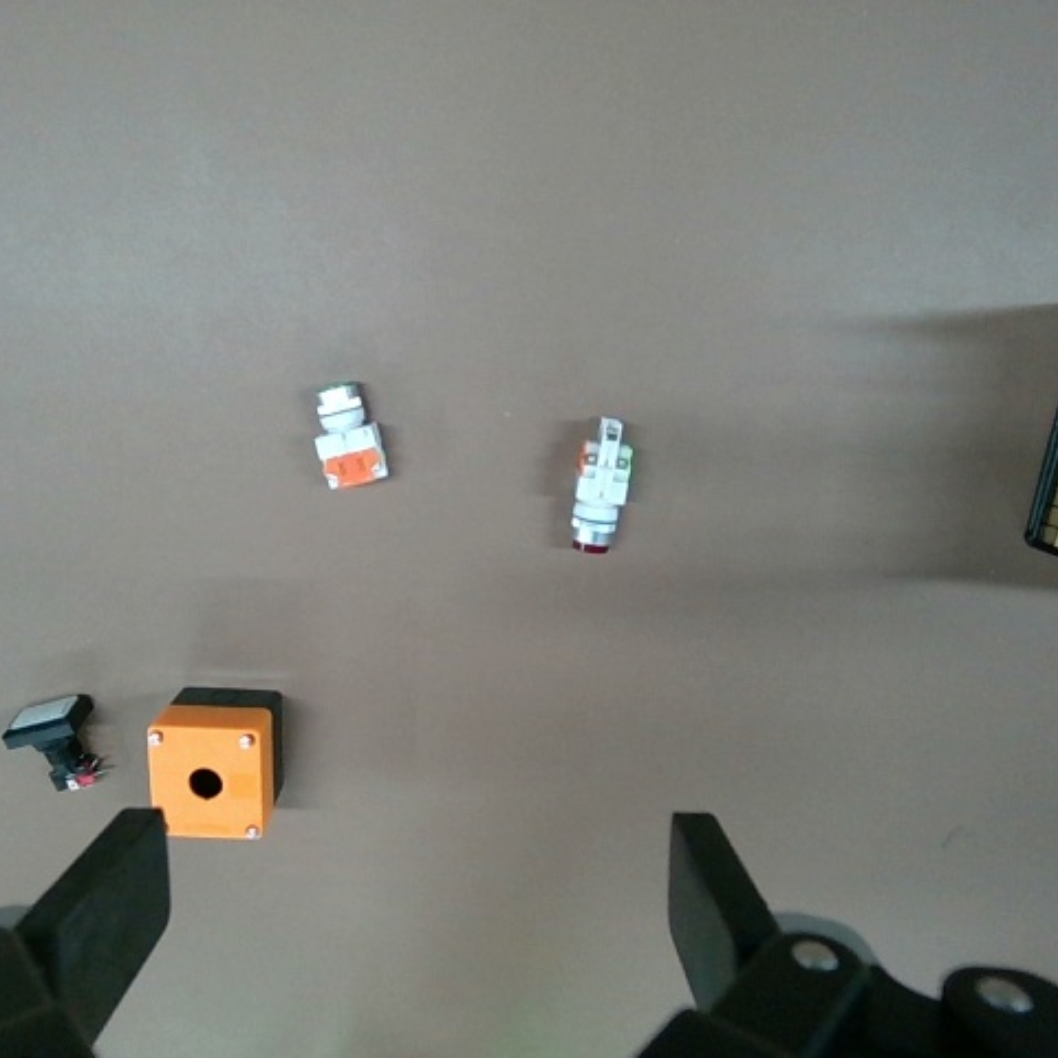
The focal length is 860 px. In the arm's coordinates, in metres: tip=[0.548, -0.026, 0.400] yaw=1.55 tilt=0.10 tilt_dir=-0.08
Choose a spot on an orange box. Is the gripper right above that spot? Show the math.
Orange box: pixel (217, 765)
Spot straight below the gripper: (459, 518)
Offset right in the image ≈ -0.156 m
Offset up in the image ≈ -0.145 m
Image right, in the arm's axes = (cos(yaw), sin(yaw)) = (cos(1.55), sin(1.55)) = (0.021, 1.000)
Image up, in the arm's axes = (-sin(yaw), cos(yaw)) = (-1.000, 0.021)
Move = offset right × image right + offset up × image up = -0.156 × (0.021, 1.000) + (-0.145) × (-1.000, 0.021) = (0.142, -0.159) m
Goal = tip + move = (0.548, -0.026) + (0.142, -0.159) = (0.690, -0.185) m
Length of the move = √(0.142² + (-0.159)²) = 0.213 m
Lined up (within 0.02 m)? 0.213 ≥ 0.02, so no
